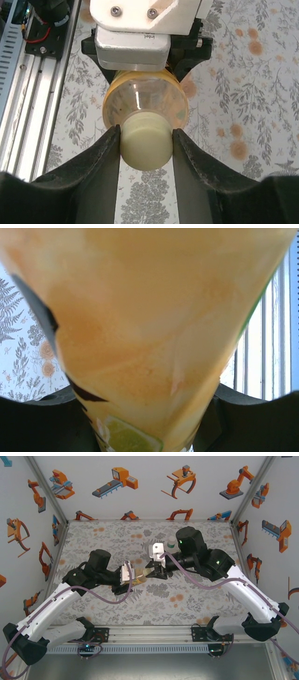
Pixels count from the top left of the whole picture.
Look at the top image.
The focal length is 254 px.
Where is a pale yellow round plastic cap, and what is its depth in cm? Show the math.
Position in the image: (146, 143)
Edge pixels: (146, 111), (146, 170)
Size in the image = 170 − 111 = 59 px
Actual size ≈ 3.4 cm
Depth = focal length × actual size ÷ size in the image = 254 × 3.4 ÷ 59 = 14.6 cm
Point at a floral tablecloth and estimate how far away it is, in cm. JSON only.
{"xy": [264, 76], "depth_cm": 60.9}
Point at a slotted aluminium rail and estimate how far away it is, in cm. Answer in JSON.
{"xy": [18, 95], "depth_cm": 47.7}
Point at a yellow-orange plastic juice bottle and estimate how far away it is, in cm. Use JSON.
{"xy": [170, 98], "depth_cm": 17.6}
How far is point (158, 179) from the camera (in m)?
0.487
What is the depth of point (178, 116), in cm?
18.3
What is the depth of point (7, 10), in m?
0.521
